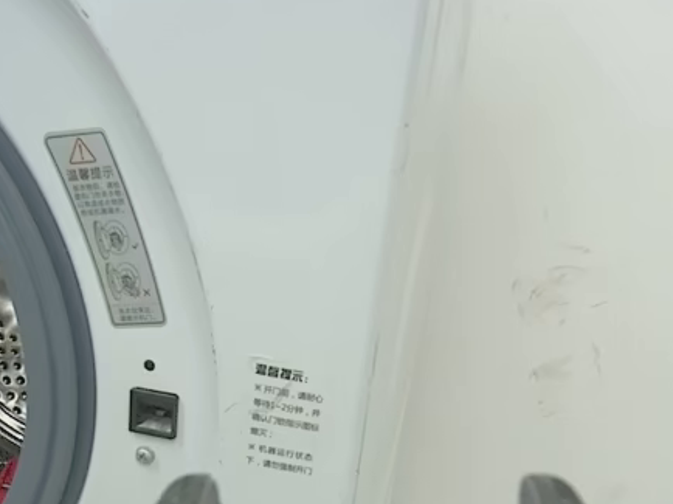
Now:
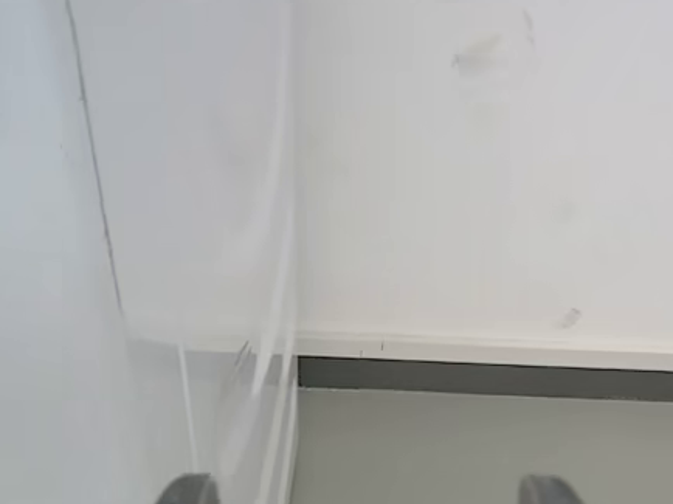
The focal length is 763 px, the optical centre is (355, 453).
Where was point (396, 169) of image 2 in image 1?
[479, 443]
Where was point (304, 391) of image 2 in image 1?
out of view
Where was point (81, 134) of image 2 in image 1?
[352, 488]
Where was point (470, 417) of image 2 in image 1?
out of view
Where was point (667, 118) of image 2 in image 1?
out of view
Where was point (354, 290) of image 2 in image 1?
out of view
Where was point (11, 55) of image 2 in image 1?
[330, 449]
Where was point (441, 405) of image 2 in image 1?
out of view
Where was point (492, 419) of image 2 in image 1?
out of view
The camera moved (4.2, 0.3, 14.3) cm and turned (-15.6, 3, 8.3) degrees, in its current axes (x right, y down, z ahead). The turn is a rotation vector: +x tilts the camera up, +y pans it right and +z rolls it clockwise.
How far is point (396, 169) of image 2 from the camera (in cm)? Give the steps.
In image 1: (479, 443)
Lens distortion: small
Corrected for the turn = (479, 443) rotated by (15.6, -3, -8.3) degrees = (424, 215)
Parallax in y = 215 − 169 = 46 px
Pixels from centre = 215 − 453 = -238 px
Depth = (focal length × move down − pixels from centre × move ahead) ÷ parallax = (763 × 0.3 − (-238) × 14.3) ÷ 46 = (228.9 − (-3403.4)) ÷ 46 = 3632.3 ÷ 46 = 79.0 cm
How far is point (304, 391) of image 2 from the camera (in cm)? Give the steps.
In image 1: out of view, so can't triangulate
Estimated depth ≈ 93.1 cm
